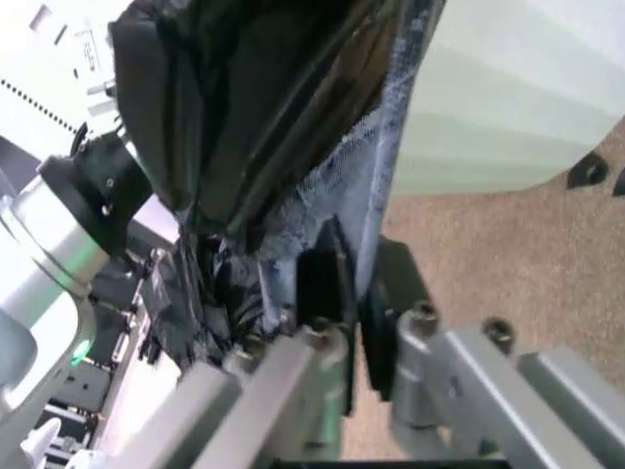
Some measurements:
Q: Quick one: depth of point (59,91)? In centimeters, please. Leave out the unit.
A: 106.5
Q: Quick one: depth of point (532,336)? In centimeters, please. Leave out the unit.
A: 45.6
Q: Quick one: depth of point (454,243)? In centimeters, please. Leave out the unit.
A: 61.1
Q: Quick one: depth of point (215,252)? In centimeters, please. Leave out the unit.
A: 92.9
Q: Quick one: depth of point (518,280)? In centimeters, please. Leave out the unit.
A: 50.1
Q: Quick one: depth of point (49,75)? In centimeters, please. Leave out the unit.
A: 104.9
